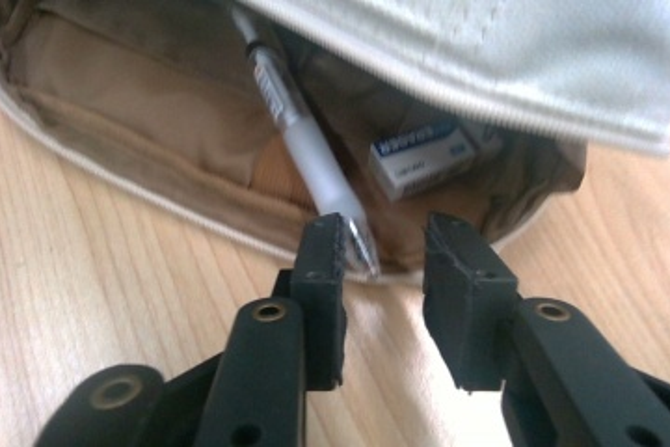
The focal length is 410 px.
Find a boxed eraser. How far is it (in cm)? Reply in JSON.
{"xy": [417, 159], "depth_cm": 12.9}
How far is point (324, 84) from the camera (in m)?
0.153
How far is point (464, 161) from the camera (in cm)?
13.2
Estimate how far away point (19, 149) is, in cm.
15.0
